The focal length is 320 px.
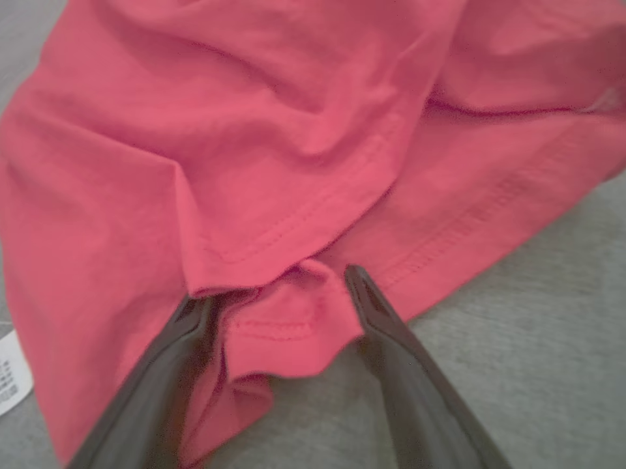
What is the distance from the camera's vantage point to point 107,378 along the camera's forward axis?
0.265 feet

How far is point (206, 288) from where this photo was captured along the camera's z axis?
82mm

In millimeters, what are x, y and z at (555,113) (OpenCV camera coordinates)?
(76, -38, 106)

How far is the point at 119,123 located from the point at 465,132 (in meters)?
0.115

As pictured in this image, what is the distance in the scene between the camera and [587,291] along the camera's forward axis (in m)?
0.104

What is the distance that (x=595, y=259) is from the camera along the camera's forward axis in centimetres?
11.0

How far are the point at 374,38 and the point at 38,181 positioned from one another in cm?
12.0

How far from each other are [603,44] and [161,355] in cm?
14.5

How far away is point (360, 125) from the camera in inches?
4.09

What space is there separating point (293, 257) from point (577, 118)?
95 millimetres

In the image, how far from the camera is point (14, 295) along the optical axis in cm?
9.4

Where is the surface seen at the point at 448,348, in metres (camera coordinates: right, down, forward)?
(0.039, 0.033, 0.093)

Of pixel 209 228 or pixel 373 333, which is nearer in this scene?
pixel 373 333

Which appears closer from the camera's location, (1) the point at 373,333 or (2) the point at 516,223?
(1) the point at 373,333

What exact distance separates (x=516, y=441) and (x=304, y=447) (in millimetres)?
55

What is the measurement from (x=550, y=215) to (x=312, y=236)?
0.069m

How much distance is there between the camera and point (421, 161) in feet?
0.360

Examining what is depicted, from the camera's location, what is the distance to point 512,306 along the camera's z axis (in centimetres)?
10.0

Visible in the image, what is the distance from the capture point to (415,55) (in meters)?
0.100

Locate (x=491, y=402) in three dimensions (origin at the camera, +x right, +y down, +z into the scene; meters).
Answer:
(0.048, 0.045, 0.087)

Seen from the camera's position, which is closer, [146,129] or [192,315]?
[192,315]
